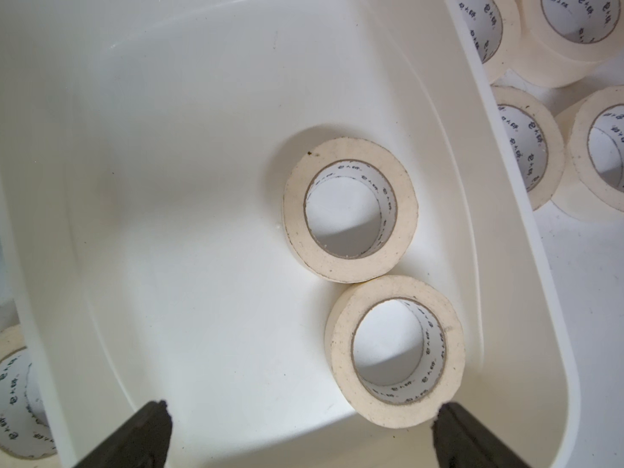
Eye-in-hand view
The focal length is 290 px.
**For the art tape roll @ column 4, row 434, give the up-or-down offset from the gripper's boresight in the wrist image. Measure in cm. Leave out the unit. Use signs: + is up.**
-13

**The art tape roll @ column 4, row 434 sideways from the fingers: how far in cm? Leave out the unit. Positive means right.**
-23

